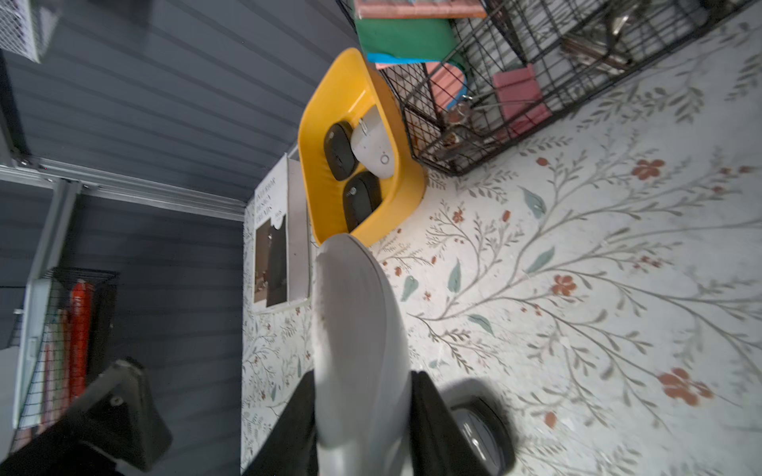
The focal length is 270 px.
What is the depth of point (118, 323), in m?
0.58
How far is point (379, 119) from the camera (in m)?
0.34
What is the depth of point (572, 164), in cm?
21.5
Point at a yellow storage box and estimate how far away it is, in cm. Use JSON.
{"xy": [353, 88], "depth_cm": 39.4}
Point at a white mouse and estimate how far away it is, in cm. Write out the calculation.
Pixel: (371, 144)
Edges: (360, 119), (384, 178)
Size in pixels = sqrt((384 - 360)**2 + (178 - 119)**2) = 64 px
Real size ~ 8.4 cm
Distance = focal length * real size / size in pixels = 270 * 8.4 / 64 = 35.4 cm
